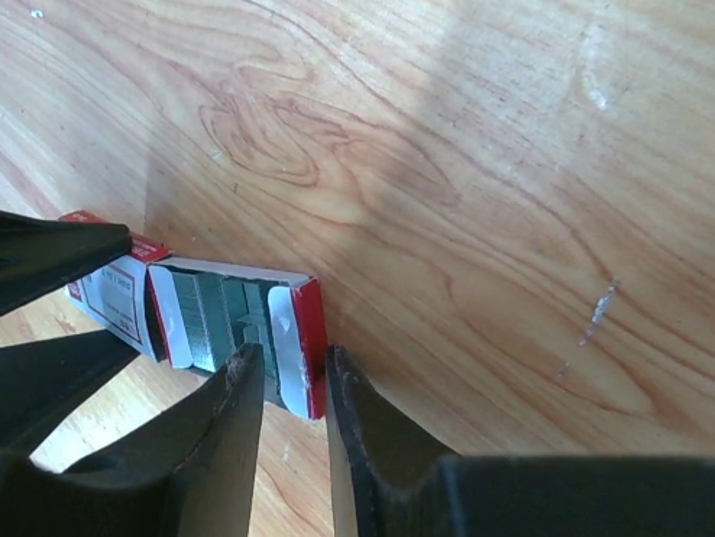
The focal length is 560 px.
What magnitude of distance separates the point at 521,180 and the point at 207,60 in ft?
0.300

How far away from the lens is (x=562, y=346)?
10.9 centimetres

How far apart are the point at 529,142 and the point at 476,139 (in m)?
0.010

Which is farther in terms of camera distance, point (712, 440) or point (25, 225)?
point (25, 225)

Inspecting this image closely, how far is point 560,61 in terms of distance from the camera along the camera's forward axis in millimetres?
94

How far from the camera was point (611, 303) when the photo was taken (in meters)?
0.101

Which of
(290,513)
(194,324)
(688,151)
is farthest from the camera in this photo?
(290,513)

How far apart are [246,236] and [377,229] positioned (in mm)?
48

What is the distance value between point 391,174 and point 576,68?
4.2 centimetres

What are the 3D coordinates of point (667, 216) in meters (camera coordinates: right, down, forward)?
(0.048, -0.008, 0.091)

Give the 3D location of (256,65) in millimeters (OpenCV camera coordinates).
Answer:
(-25, -50, 138)

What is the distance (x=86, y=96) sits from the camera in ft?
0.639

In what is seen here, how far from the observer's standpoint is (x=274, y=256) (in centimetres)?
15.6

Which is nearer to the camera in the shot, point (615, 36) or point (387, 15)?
point (615, 36)

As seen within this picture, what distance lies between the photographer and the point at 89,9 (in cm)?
17.7

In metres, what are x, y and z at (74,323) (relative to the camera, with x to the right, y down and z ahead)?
(-0.141, 0.027, 0.269)

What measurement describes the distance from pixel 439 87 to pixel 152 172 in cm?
11.0

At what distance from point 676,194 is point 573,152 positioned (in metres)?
0.017

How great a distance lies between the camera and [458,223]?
0.116m

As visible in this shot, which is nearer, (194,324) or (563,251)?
(563,251)

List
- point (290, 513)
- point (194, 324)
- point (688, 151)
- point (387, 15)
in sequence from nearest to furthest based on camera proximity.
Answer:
point (688, 151) < point (387, 15) < point (194, 324) < point (290, 513)

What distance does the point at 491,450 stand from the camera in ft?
0.419

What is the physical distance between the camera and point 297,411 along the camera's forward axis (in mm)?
152
